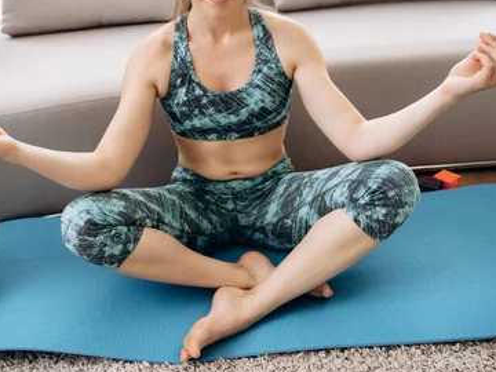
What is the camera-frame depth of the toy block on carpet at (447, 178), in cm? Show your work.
Edges: (433, 177), (461, 177)
True span across the line of sight ~ 7.5 cm
Span in the image = 461 - 433 = 28 px
Focal length ~ 580 px
Distance = focal length * true span / span in the image = 580 * 7.5 / 28 = 155.4 cm
